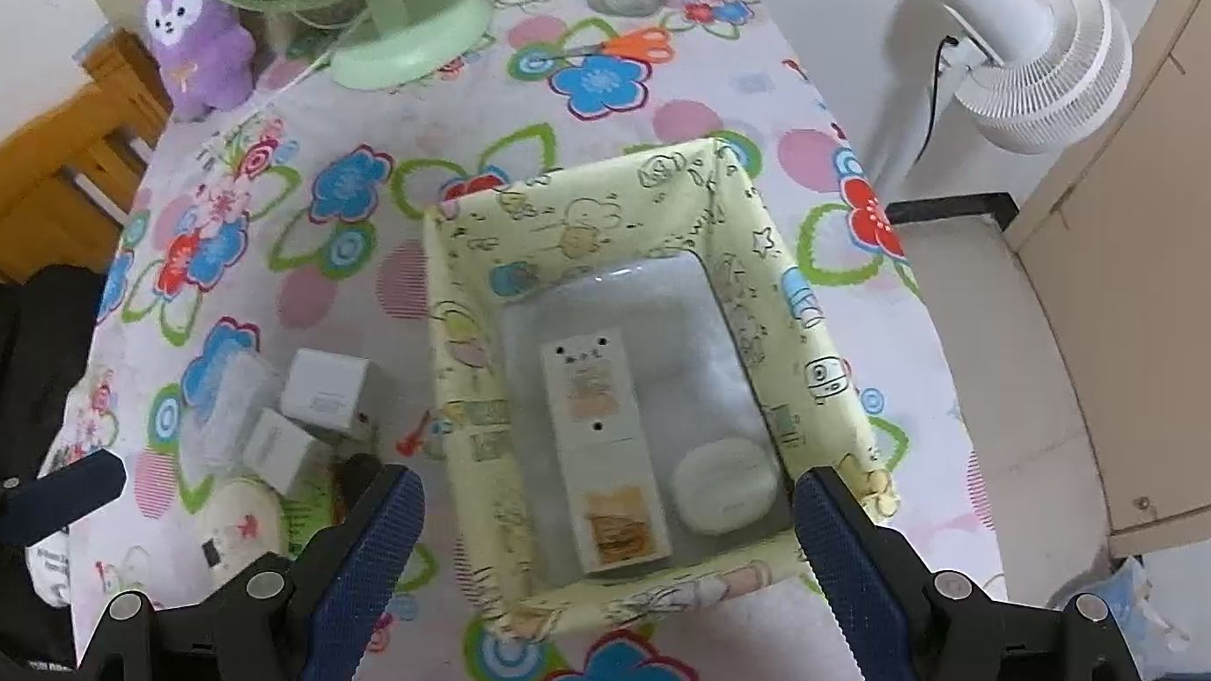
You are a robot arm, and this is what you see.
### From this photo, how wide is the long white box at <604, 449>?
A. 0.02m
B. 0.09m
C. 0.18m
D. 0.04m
D

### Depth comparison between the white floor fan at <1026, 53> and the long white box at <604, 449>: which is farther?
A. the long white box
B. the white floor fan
B

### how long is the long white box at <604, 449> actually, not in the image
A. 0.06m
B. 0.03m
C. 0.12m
C

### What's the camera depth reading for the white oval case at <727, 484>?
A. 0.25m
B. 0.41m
A

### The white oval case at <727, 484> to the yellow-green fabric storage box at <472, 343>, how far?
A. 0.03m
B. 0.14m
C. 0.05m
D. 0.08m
B

